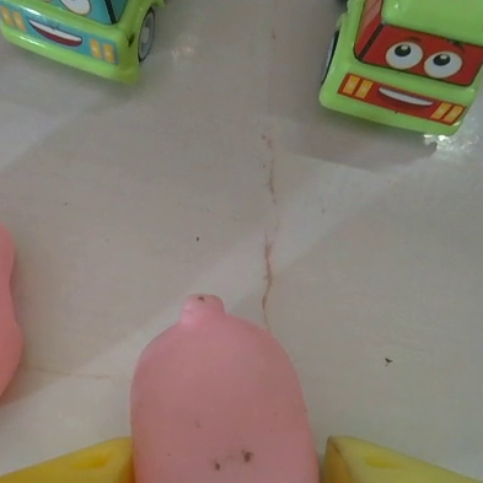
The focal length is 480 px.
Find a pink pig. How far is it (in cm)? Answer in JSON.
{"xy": [221, 439], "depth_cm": 7.4}
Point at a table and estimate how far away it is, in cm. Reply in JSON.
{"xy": [481, 302], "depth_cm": 10.2}
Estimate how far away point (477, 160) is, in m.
0.106
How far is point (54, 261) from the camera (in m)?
0.100
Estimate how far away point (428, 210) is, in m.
0.104
